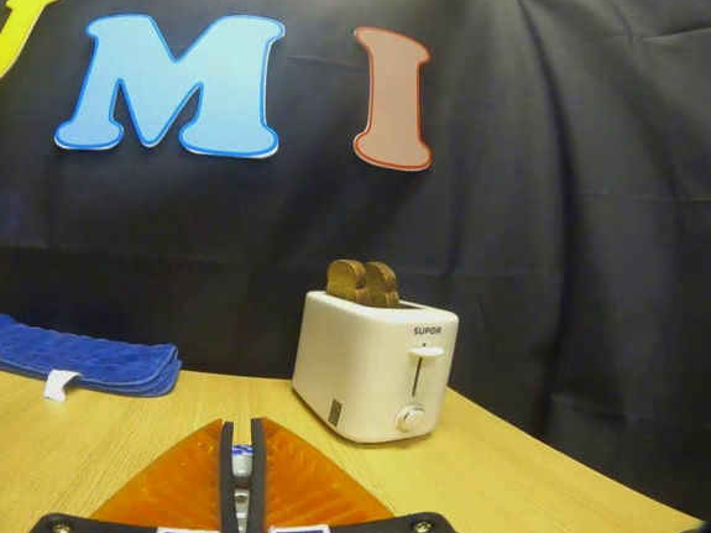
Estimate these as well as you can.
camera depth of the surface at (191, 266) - 548 mm
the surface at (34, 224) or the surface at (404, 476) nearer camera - the surface at (404, 476)
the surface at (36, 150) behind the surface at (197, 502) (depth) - 354 mm
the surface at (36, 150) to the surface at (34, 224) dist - 138 mm
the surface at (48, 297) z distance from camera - 477 mm
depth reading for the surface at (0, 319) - 436 mm
